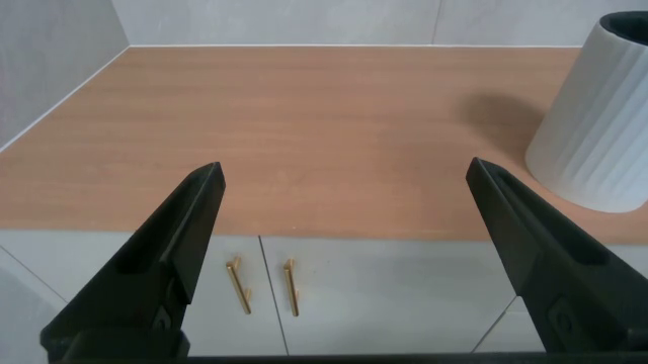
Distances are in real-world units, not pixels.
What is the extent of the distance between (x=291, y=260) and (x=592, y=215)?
15.11 inches

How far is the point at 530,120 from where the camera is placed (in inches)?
22.13

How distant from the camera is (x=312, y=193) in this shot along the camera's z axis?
0.43 metres

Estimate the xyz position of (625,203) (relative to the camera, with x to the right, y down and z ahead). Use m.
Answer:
(0.369, 0.021, 0.397)

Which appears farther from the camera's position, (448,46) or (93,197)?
(448,46)

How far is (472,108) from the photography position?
59.3cm

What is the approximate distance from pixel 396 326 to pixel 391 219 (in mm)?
323

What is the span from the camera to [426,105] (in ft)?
1.97

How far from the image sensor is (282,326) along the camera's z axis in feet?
2.07

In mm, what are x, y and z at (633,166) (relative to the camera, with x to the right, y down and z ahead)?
(345, -22, 362)

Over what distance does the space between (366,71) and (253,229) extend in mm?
469

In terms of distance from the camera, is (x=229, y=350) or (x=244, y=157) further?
(x=229, y=350)

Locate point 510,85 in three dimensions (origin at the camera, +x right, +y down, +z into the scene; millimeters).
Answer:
(382, -204, 662)

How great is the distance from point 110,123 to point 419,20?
0.69 m

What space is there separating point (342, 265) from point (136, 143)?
1.222 feet

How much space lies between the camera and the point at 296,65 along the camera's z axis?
2.399 feet

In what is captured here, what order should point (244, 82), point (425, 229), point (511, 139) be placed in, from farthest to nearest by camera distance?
point (244, 82) → point (511, 139) → point (425, 229)

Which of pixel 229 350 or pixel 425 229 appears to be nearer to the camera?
pixel 425 229

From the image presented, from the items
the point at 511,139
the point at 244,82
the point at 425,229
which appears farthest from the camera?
the point at 244,82

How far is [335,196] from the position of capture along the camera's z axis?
1.410ft

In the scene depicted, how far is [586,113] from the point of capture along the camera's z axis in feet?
1.21

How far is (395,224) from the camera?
0.40 metres

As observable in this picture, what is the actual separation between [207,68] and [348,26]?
0.34 meters
